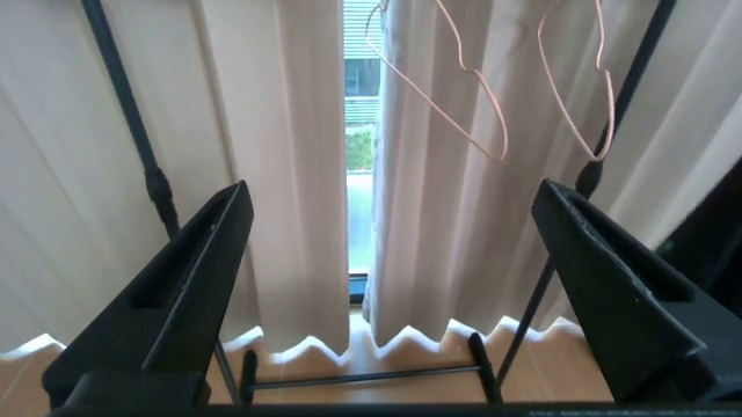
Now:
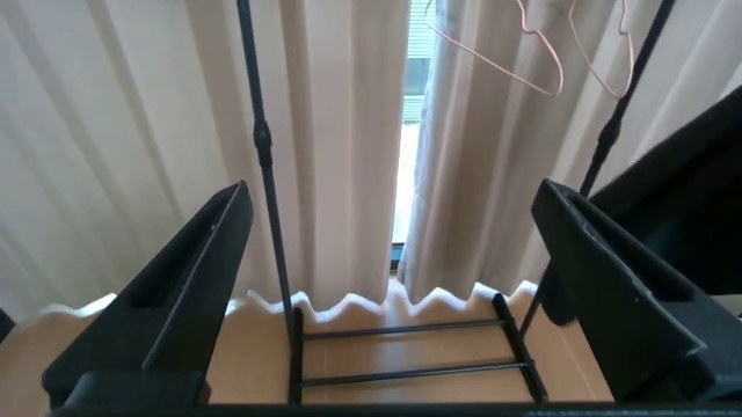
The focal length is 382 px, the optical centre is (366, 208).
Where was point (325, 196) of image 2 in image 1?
[268, 237]
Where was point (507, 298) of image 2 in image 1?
[484, 338]
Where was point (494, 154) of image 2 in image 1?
[459, 191]
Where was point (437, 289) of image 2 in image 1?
[407, 327]
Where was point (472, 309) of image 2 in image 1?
[446, 352]
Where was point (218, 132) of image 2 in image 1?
[136, 168]
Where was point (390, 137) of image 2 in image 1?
[336, 173]
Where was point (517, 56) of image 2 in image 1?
[479, 82]
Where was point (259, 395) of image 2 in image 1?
out of view
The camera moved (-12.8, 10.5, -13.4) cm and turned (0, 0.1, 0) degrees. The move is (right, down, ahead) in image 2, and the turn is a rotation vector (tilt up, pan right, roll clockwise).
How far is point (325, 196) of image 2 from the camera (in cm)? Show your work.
Same point in image 1: (268, 237)
Lens distortion: small
Without the rotation = (268, 237) rotated by (0, -0.1, 0) degrees = (267, 237)
Shift in x = 267 − 325 = -58 px
Pixels from centre = 267 − 366 = -99 px
Depth = (focal length × move right − pixels from centre × move ahead) ÷ shift = (382 × (-12.8) − (-99) × (-13.4)) ÷ (-58) = (-4889.6 − 1326.6) ÷ (-58) = -6216.2 ÷ (-58) = 107.2 cm
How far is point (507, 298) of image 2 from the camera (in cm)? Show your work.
Same point in image 1: (484, 338)
Lens distortion: small
Without the rotation = (484, 338) rotated by (0, -0.1, 0) degrees = (483, 338)
Shift in y = 338 − 298 = 40 px
Pixels from centre = 338 − 208 = 130 px
Depth = (focal length × move down − pixels from centre × move ahead) ÷ shift = (382 × 10.5 − 130 × (-13.4)) ÷ 40 = (4011 − (-1742)) ÷ 40 = 5753 ÷ 40 = 143.8 cm
